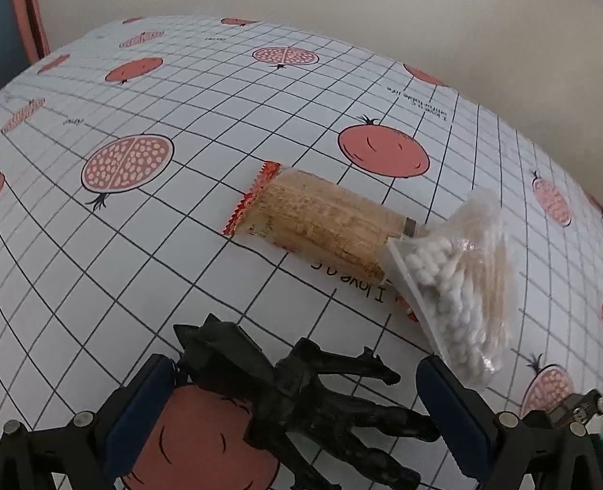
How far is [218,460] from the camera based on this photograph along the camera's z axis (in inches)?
3.53

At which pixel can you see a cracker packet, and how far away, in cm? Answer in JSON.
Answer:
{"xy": [318, 221], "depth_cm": 12.6}

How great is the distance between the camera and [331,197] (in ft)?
0.442

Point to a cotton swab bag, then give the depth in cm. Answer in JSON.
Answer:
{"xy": [461, 281], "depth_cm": 9.9}

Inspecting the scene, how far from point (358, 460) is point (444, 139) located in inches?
9.74

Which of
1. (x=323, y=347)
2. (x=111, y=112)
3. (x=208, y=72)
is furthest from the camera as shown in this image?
(x=208, y=72)

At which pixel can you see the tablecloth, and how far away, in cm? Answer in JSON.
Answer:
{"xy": [152, 252], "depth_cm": 13.6}

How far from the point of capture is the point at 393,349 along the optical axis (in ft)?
0.408

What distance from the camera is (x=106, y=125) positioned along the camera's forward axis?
7.53 inches

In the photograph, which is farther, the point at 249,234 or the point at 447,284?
the point at 249,234

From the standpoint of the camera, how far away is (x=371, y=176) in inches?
7.17

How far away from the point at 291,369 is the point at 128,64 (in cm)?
37.8

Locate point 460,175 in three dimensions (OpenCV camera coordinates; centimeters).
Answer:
(12.4, -5.7, 20.1)

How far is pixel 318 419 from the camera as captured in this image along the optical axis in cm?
8.7

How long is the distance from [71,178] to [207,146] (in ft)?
0.345

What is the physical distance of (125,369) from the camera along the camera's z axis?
0.103 metres

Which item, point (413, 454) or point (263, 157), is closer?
point (413, 454)

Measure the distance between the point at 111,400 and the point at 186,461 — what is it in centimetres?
4.8

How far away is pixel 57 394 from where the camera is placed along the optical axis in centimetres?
8.9

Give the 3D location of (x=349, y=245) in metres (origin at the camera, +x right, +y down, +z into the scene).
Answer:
(0.020, 0.000, 0.123)
